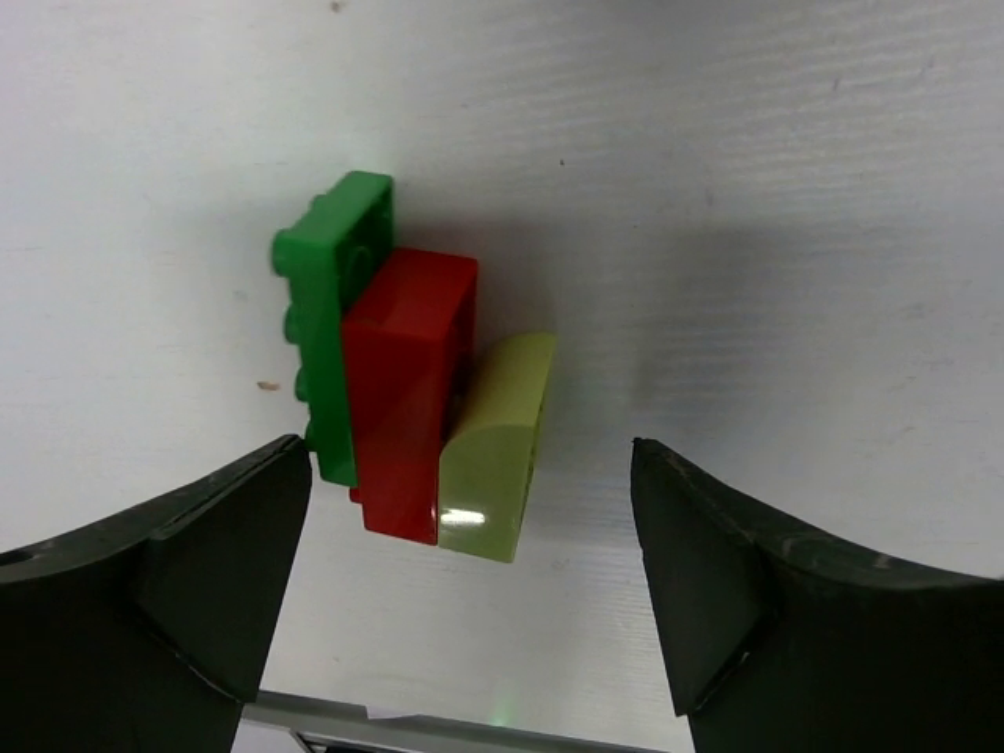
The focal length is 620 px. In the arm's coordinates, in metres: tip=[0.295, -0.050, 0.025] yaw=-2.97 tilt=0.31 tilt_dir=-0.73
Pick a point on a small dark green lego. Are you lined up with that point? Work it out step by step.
Small dark green lego: at (330, 254)
Going straight down, the gripper lands at: (468, 451)
Gap right in the picture ≈ -0.020 m
Gap up in the picture ≈ 0.057 m
Picture right, in the arm's axes = (cos(yaw), sin(yaw)) = (cos(-2.97), sin(-2.97)) = (-0.985, -0.171)
Picture up, in the arm's axes = (-sin(yaw), cos(yaw)) = (0.171, -0.985)
Move = gap right × picture right + gap up × picture up = -0.020 × (-0.985, -0.171) + 0.057 × (0.171, -0.985) = (0.029, -0.053) m
Target = tip + move = (0.295, -0.050) + (0.029, -0.053) = (0.324, -0.103) m
Distance to move = √(0.029² + (-0.053)²) = 0.060 m
Lined up (within 0.02 m)? 0.060 ≥ 0.02, so no
